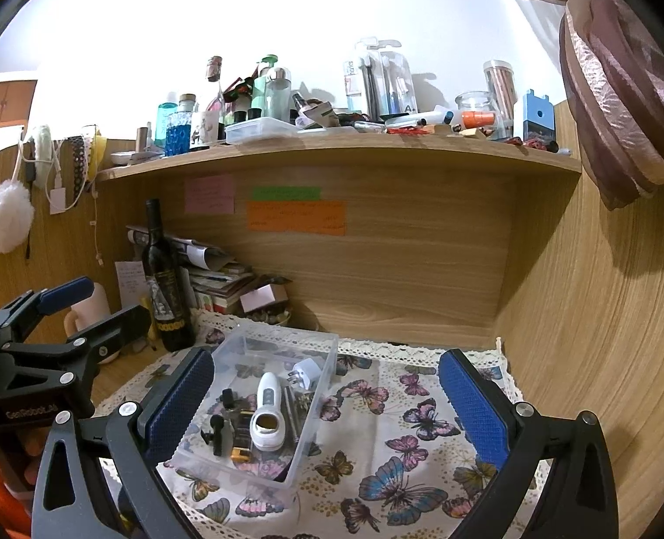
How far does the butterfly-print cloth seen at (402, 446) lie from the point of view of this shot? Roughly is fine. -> About 27 cm from the camera.
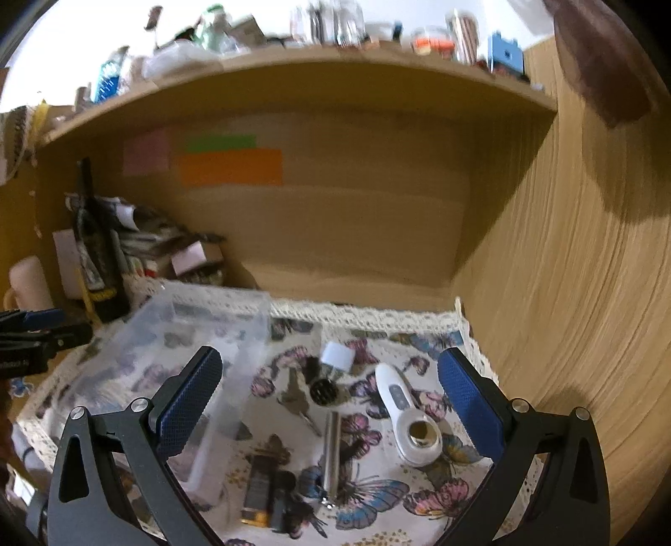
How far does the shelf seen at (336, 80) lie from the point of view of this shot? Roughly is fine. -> About 20 cm from the camera.
